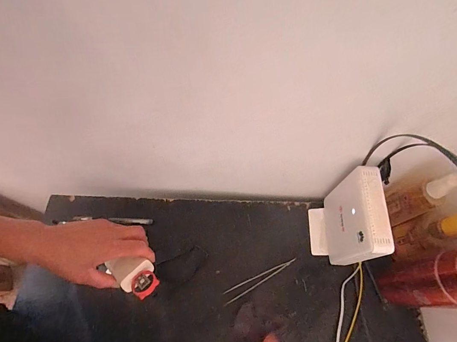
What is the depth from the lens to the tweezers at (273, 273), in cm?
47.7
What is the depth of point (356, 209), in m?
0.402
